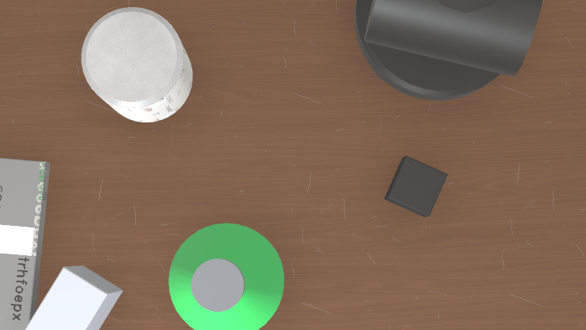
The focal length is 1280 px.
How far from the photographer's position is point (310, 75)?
3.405 feet

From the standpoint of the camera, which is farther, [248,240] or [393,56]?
[393,56]

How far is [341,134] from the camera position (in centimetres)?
103.5

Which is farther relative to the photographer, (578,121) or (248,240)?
(578,121)

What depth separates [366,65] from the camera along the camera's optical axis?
3.408ft

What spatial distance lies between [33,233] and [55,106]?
0.105 m

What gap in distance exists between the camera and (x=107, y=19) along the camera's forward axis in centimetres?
92.9

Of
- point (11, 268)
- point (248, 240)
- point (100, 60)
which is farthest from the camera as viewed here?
point (11, 268)

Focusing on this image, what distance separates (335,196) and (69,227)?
0.215 meters

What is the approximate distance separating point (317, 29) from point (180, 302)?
30.7 centimetres

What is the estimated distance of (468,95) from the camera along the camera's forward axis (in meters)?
1.038

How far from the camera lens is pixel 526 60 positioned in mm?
1040

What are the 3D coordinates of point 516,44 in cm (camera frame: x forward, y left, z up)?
(89.1, -15.5, 8.3)

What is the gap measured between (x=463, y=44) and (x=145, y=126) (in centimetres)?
27.9

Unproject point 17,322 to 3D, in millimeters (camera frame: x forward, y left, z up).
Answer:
(1000, 216, -123)

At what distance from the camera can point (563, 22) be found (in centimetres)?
104.3

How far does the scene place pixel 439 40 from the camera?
2.954 feet
